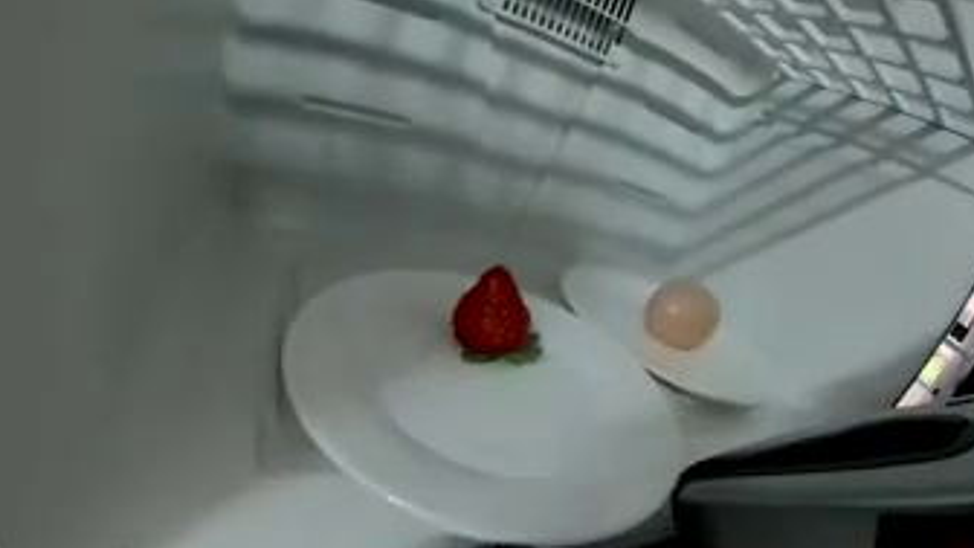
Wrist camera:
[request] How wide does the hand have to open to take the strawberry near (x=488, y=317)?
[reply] Close to 2.8 cm.
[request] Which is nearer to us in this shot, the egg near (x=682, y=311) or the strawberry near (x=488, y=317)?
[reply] Looks like the strawberry.
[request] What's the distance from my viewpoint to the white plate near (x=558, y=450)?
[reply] I'd say 14.8 cm.
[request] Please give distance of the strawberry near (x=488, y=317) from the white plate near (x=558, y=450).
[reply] It's about 5.4 cm.
